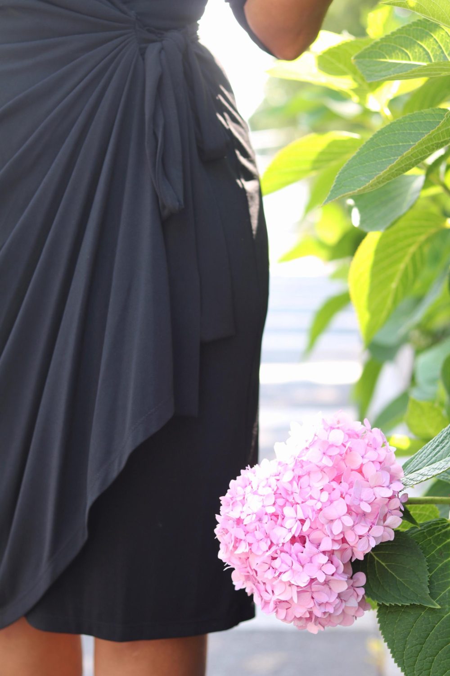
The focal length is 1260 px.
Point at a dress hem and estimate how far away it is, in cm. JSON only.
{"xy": [141, 628], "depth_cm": 123.0}
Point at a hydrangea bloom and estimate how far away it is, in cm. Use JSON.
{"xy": [311, 520], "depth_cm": 94.6}
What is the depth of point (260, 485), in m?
0.978
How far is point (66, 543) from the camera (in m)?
1.213
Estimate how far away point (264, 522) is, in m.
0.957
